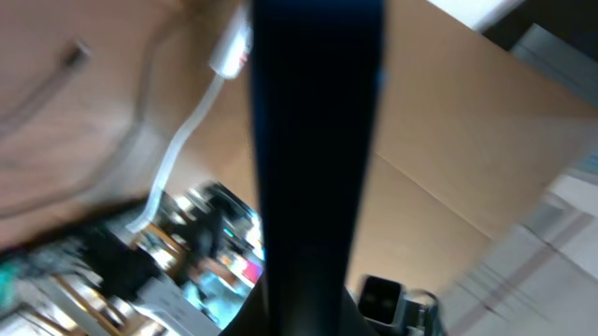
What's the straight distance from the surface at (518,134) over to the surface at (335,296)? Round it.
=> about 0.93 meters
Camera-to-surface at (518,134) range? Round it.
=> about 0.79 meters
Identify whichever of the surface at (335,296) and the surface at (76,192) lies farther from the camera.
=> the surface at (76,192)
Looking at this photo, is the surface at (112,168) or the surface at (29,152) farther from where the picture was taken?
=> the surface at (112,168)
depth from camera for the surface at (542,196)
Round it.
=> about 0.80 meters
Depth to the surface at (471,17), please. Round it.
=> about 0.81 meters
